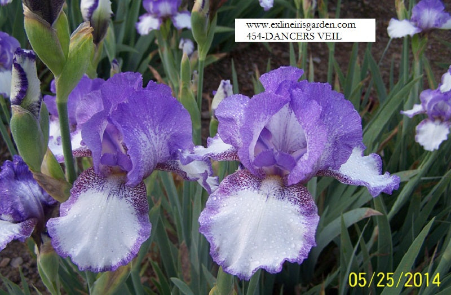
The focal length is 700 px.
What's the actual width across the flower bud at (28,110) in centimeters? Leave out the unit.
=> 2.3
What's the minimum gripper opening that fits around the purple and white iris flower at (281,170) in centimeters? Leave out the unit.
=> 14.7
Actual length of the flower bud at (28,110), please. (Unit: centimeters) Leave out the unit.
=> 8.4
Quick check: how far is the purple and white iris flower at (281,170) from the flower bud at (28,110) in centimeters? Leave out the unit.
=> 18.2
